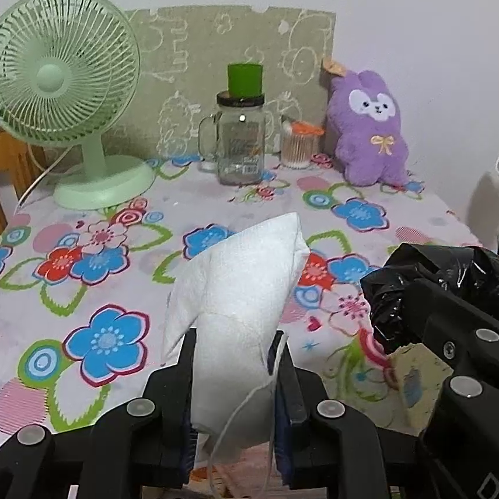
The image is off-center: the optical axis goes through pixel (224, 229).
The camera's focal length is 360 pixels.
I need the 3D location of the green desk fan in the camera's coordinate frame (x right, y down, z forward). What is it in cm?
(-19.7, -21.7, 34.0)
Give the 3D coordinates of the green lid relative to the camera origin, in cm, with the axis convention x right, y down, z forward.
(2.0, -24.0, 47.0)
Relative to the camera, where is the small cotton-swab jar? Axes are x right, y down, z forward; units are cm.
(11.5, -18.0, 56.8)
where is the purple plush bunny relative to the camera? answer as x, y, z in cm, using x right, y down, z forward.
(22.8, -16.0, 53.7)
